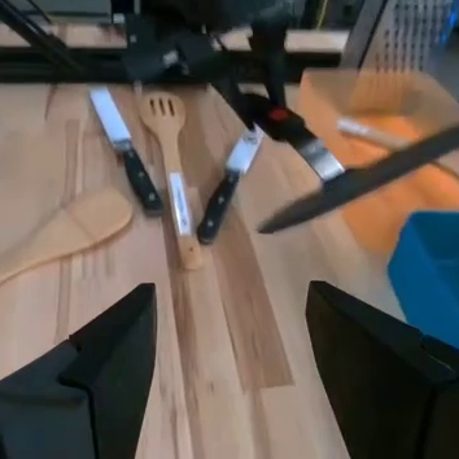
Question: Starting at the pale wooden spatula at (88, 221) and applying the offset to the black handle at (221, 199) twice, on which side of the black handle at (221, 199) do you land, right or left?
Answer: right

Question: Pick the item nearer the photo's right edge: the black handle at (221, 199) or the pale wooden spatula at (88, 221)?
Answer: the black handle

